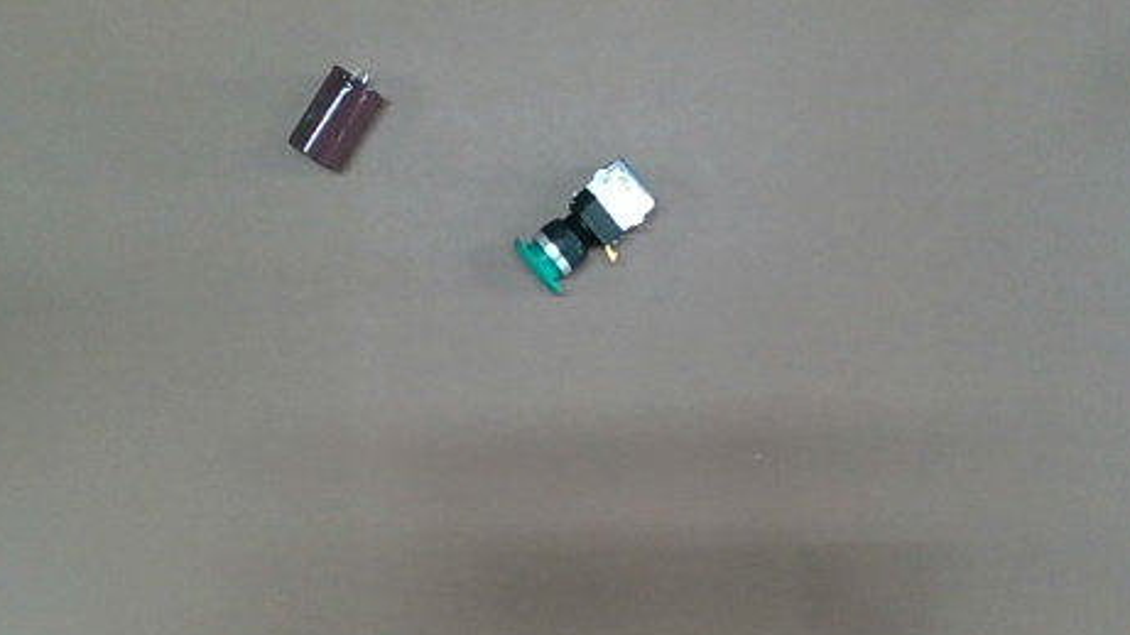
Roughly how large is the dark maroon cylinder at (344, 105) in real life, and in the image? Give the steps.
Real span ≈ 5.4 cm
Edges: (313, 157), (364, 74)
Span in pixels = √((364 - 313)² + (157 - 74)²) = 97 px
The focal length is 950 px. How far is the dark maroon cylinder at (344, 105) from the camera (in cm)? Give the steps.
Depth = focal length × real span / span in pixels = 950 × 5.4 / 97 = 52.9 cm
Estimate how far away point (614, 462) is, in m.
0.56
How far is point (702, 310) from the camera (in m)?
0.55
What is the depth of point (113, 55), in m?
0.54
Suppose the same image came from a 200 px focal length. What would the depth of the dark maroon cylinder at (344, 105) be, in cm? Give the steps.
Depth = focal length × real span / span in pixels = 200 × 5.4 / 97 = 11.1 cm
